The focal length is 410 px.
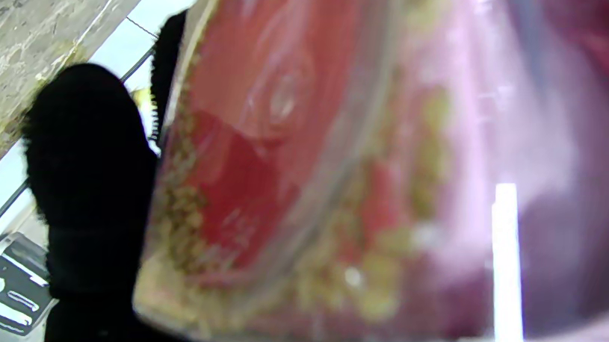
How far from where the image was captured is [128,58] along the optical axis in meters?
0.692

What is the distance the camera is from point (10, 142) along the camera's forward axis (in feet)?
1.640

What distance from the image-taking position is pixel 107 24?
1.740 feet

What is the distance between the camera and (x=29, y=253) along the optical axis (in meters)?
0.588

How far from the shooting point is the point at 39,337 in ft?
1.871

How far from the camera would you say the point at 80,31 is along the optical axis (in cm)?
47.2

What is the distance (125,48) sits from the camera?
692 millimetres

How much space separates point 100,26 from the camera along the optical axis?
0.515m

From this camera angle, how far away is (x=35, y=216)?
0.600 metres
